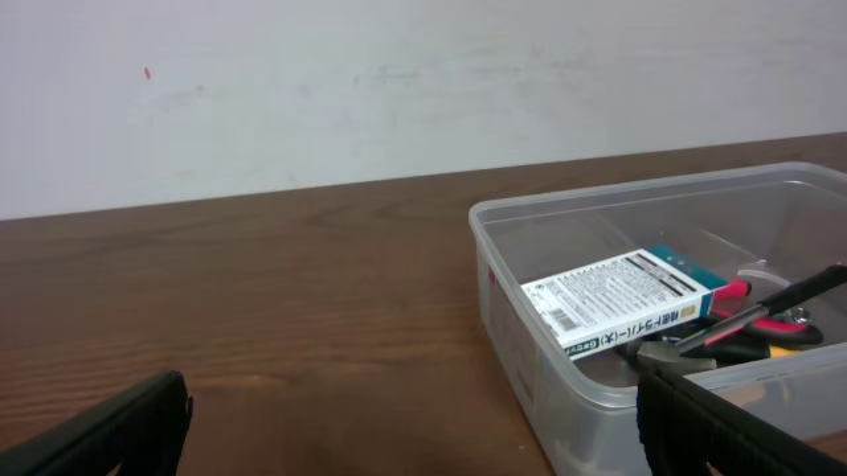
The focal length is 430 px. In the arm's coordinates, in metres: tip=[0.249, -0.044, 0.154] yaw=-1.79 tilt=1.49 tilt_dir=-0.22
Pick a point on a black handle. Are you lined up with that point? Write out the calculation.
Black handle: at (801, 290)
Going straight down, the gripper lands: below the image
Error right in the image ~ 0.267 m
Error up in the image ~ 0.180 m
Image right, in the arm's axes = (cos(yaw), sin(yaw)) = (cos(-1.79), sin(-1.79)) = (-0.217, -0.976)
Image up, in the arm's axes = (-sin(yaw), cos(yaw)) = (0.976, -0.217)
Move = error right * image right + error up * image up = 0.267 * (-0.217, -0.976) + 0.180 * (0.976, -0.217) = (0.118, -0.300) m
New position = tip + move = (0.249, -0.044) + (0.118, -0.300) = (0.367, -0.344) m
Length of the move = sqrt(0.118**2 + (-0.300)**2) = 0.322 m
Lined up (within 0.02 m)? 0.322 >= 0.02, so no
